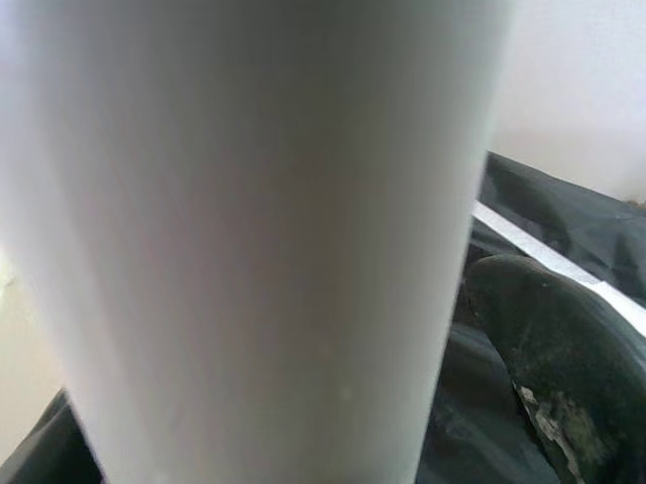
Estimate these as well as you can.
* **the surface at (335, 194) distance from viewpoint (m):** 0.079
* **camera range to the surface at (231, 402) (m):** 0.073
* **the surface at (234, 296) camera distance (m):** 0.074
* **depth reading for the surface at (210, 134) (m):** 0.069
* **distance the surface at (143, 147) to the surface at (234, 296) (m):** 0.031
